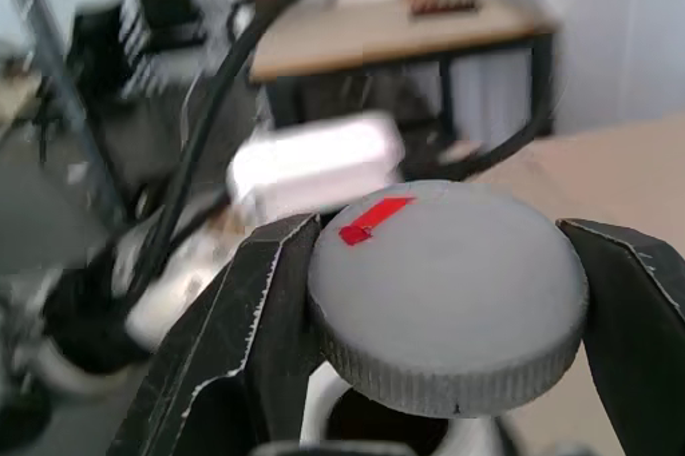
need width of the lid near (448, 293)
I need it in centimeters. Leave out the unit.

4.5

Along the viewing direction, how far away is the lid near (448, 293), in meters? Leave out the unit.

0.085

